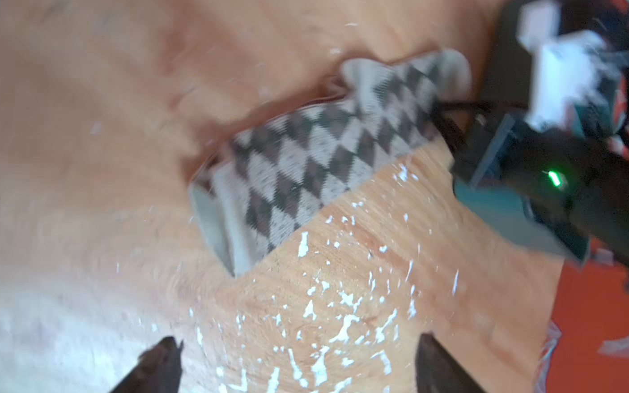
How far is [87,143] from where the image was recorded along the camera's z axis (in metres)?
0.157

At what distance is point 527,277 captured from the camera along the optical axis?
56.3 centimetres

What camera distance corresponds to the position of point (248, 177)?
0.684 feet

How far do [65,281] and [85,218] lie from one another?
0.033 m

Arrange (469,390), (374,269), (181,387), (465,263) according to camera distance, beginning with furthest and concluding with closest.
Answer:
(465,263) → (374,269) → (181,387) → (469,390)

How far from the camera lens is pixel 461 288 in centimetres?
42.5

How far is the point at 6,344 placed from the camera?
14.6 centimetres

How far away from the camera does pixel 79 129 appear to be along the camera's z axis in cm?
15.4

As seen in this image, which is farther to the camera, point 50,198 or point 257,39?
point 257,39

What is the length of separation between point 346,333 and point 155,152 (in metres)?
0.226

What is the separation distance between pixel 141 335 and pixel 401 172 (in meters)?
0.267

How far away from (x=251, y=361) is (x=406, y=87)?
0.269 meters

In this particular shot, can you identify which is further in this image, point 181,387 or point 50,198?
point 181,387

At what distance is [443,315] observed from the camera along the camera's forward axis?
1.320 ft

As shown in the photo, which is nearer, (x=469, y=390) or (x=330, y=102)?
(x=469, y=390)

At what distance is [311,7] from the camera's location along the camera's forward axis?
23.9 cm

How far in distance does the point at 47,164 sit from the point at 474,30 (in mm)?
463

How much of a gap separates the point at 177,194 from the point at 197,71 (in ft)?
0.251

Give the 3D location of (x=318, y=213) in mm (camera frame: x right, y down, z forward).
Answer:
(3, 13, 262)

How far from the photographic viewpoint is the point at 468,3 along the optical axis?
0.379m

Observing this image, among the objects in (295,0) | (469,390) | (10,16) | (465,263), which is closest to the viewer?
(469,390)

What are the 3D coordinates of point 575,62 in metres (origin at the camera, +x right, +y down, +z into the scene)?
(0.197, -0.095, 0.237)

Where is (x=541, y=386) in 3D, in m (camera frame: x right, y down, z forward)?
(0.457, 0.359, 0.666)
